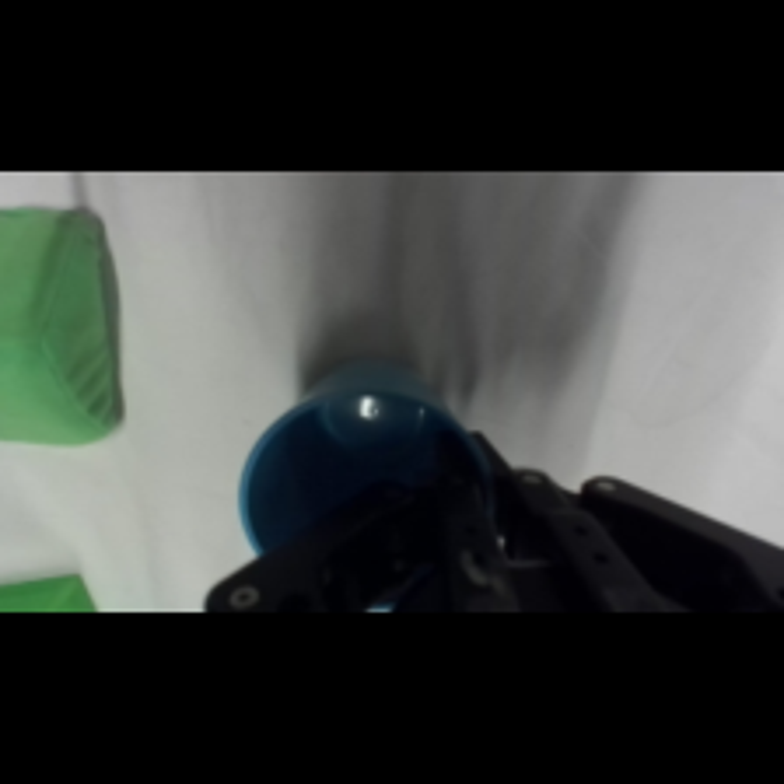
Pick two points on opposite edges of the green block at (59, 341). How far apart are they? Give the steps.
Real span ≈ 9.1 cm
Edges: (59, 215), (59, 442)
Span in the image = 442 - 215 = 227 px
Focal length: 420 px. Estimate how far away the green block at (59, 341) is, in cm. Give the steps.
Depth = focal length · real span / span in the image = 420 · 9.1 / 227 = 16.8 cm
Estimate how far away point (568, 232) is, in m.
0.185
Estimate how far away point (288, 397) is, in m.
0.201
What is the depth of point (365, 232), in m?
0.180
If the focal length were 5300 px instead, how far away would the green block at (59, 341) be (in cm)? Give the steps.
Depth = focal length · real span / span in the image = 5300 · 9.1 / 227 = 212.5 cm
